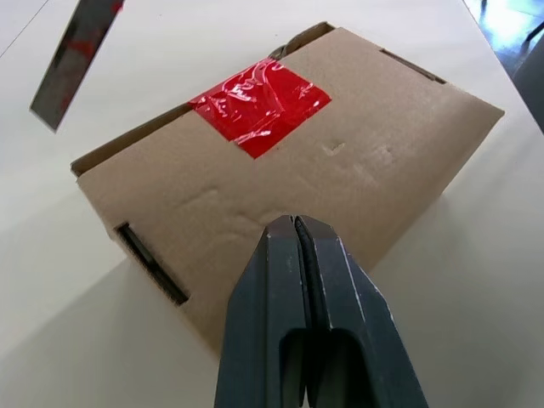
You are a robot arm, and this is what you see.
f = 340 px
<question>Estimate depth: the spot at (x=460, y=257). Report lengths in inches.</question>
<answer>It's about 5.7 inches away.</answer>
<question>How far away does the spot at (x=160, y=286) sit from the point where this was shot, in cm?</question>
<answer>The depth is 9.3 centimeters.</answer>
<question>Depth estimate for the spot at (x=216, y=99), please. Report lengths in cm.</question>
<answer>13.2 centimeters, roughly.</answer>
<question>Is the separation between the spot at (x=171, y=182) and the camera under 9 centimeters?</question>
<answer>Nope</answer>
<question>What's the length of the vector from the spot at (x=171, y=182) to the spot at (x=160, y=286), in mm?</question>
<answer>35 millimeters</answer>
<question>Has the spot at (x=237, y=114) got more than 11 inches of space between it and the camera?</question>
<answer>Nope</answer>
